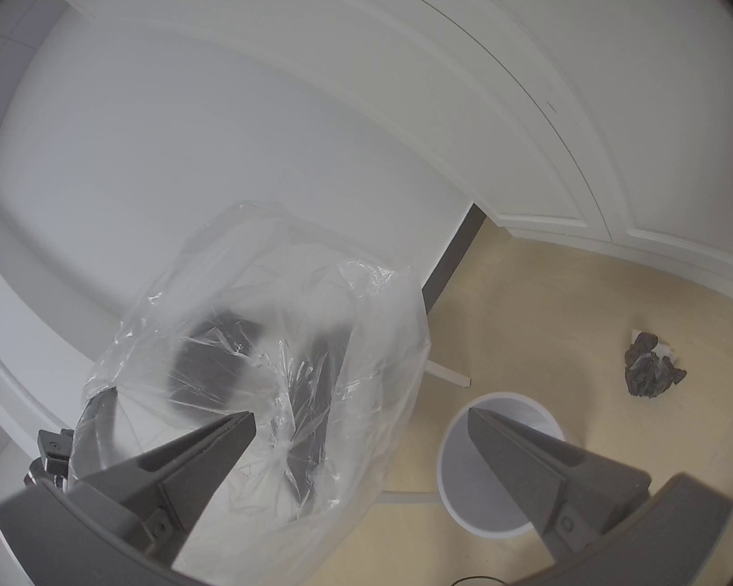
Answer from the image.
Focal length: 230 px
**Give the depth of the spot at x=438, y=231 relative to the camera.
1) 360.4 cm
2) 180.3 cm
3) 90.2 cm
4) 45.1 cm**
3)

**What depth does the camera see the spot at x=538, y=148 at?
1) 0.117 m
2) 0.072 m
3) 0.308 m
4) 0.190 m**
3)

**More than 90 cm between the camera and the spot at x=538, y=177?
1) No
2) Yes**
1)

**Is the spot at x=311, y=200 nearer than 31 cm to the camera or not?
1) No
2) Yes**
1)

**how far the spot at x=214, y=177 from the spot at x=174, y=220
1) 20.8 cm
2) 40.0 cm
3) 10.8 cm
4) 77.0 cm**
1)

